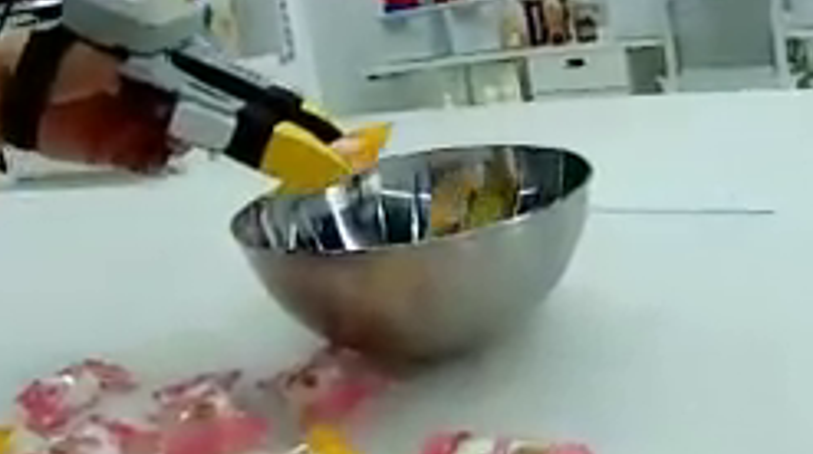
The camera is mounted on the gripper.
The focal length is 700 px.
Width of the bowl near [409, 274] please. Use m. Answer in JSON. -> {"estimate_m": 0.158}
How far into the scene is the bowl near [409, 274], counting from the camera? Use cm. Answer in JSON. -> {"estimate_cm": 29.8}
